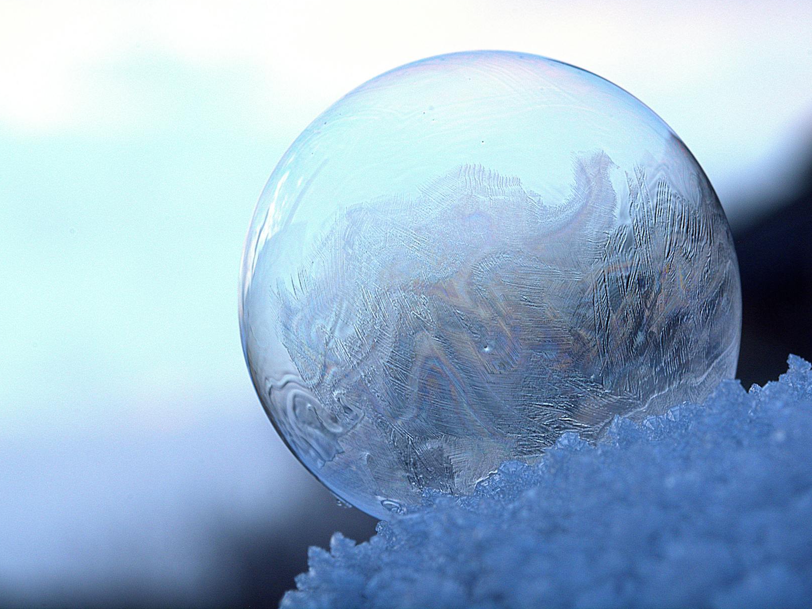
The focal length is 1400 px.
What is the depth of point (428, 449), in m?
0.17
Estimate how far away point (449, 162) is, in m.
0.17
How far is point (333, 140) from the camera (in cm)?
17.4
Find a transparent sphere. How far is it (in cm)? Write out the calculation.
Pixel: (479, 274)
Opposite edges: (248, 355), (714, 194)
Apparent size = sqrt((714 - 248)**2 + (355 - 194)**2) = 493 px
Actual size ~ 5.9 cm
Depth = focal length * actual size / apparent size = 1400 * 5.9 / 493 = 16.8 cm
